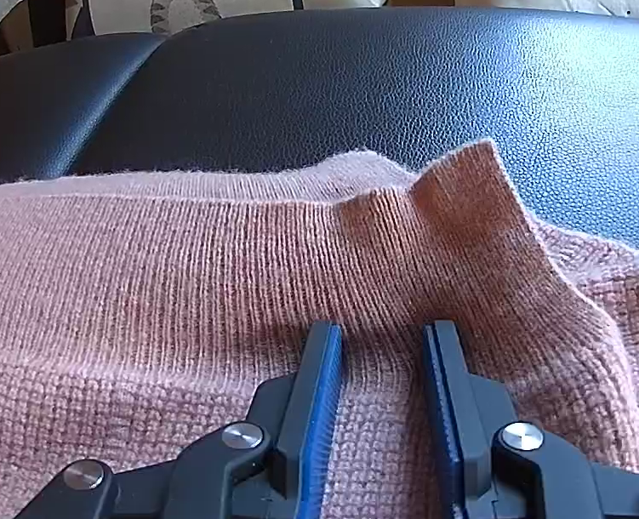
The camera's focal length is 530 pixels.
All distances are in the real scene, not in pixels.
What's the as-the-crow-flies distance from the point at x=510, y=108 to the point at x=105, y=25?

About 0.667 meters, straight-line.

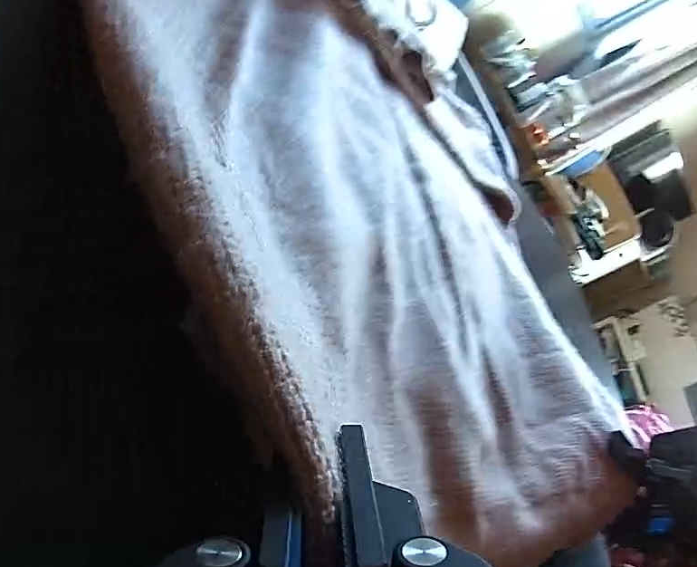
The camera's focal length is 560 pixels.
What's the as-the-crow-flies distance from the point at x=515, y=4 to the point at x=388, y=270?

About 1.676 meters, straight-line.

